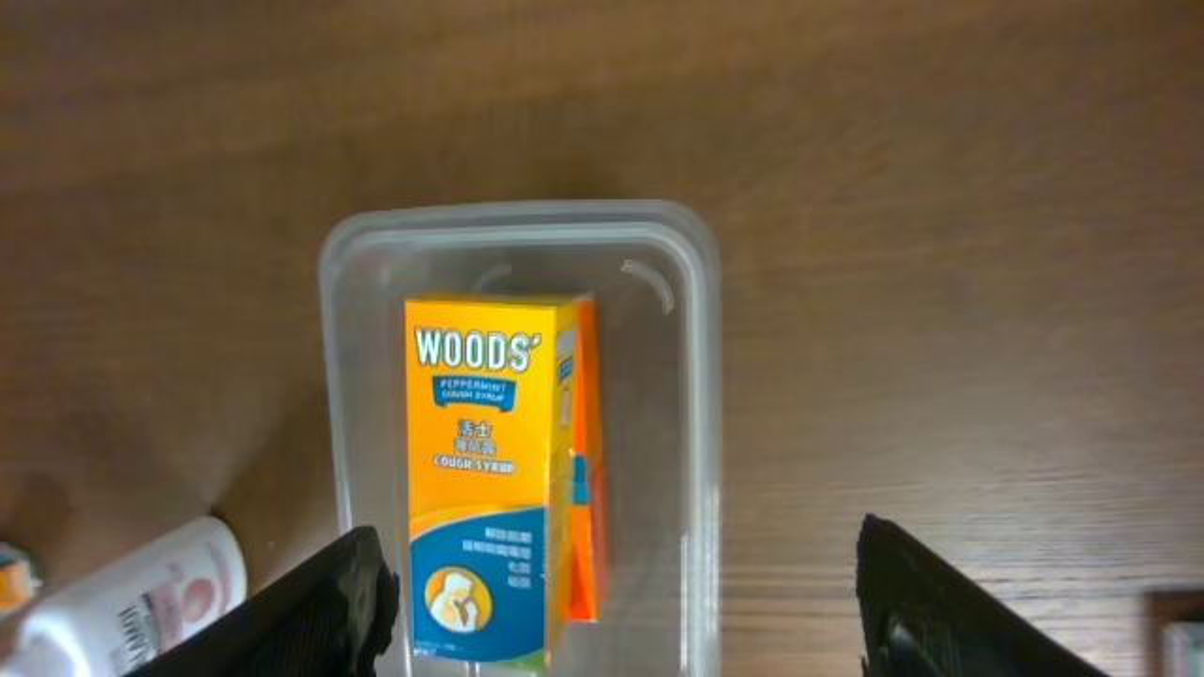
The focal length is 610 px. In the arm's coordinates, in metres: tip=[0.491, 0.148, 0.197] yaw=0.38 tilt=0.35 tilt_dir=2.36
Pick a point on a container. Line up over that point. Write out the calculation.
Container: pixel (458, 243)
Spot straight below the gripper: (659, 363)
Offset right in the image ≈ -0.062 m
Offset up in the image ≈ 0.054 m
Image right, in the arm's axes = (cos(yaw), sin(yaw)) = (cos(0.38), sin(0.38)) = (0.929, 0.371)
Image up, in the arm's axes = (-sin(yaw), cos(yaw)) = (-0.371, 0.929)
Move = offset right × image right + offset up × image up = -0.062 × (0.929, 0.371) + 0.054 × (-0.371, 0.929) = (-0.078, 0.027) m
New position = tip + move = (0.491, 0.148) + (-0.078, 0.027) = (0.413, 0.175) m
Distance to move = √((-0.078)² + 0.027²) = 0.083 m
Lined up before the move (within 0.02 m)? 0.083 ≥ 0.02, so no
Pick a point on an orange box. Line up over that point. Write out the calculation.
Orange box: pixel (591, 553)
Spot straight below the gripper: (659, 363)
Offset right in the image ≈ -0.025 m
Offset up in the image ≈ -0.076 m
Image right, in the arm's axes = (cos(yaw), sin(yaw)) = (cos(0.38), sin(0.38)) = (0.929, 0.371)
Image up, in the arm's axes = (-sin(yaw), cos(yaw)) = (-0.371, 0.929)
Move = offset right × image right + offset up × image up = -0.025 × (0.929, 0.371) + (-0.076) × (-0.371, 0.929) = (0.005, -0.080) m
New position = tip + move = (0.491, 0.148) + (0.005, -0.080) = (0.496, 0.068) m
Distance to move = √(0.005² + (-0.080)²) = 0.080 m
Lined up before the move (within 0.02 m)? 0.080 ≥ 0.02, so no
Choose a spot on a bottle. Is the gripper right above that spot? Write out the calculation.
Bottle: pixel (126, 612)
Spot straight below the gripper: (659, 363)
Offset right in the image ≈ -0.234 m
Offset up in the image ≈ -0.109 m
Image right, in the arm's axes = (cos(yaw), sin(yaw)) = (cos(0.38), sin(0.38)) = (0.929, 0.371)
Image up, in the arm's axes = (-sin(yaw), cos(yaw)) = (-0.371, 0.929)
Move = offset right × image right + offset up × image up = -0.234 × (0.929, 0.371) + (-0.109) × (-0.371, 0.929) = (-0.177, -0.188) m
New position = tip + move = (0.491, 0.148) + (-0.177, -0.188) = (0.314, -0.040) m
Distance to move = √((-0.177)² + (-0.188)²) = 0.258 m
Lined up (within 0.02 m)? 0.258 ≥ 0.02, so no
